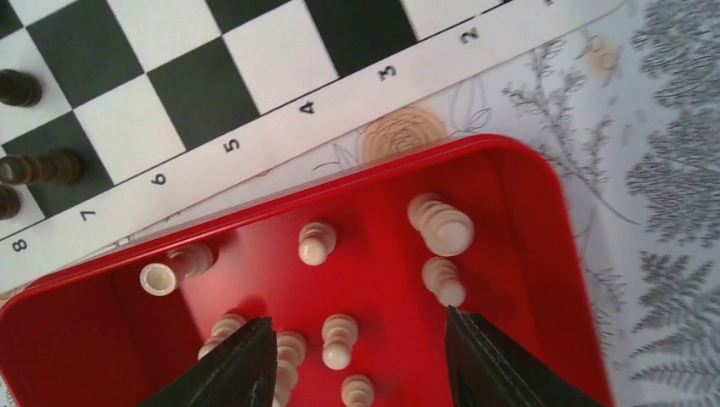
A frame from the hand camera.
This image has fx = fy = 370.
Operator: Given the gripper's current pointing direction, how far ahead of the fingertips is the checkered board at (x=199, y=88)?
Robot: 0.089 m
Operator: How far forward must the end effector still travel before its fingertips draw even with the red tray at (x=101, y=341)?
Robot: 0.038 m
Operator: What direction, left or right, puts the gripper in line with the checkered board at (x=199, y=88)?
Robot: Left
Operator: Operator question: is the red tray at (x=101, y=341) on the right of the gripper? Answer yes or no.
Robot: No
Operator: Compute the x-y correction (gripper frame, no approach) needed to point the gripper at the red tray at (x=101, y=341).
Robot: Left: 0.113 m and down: 0.045 m
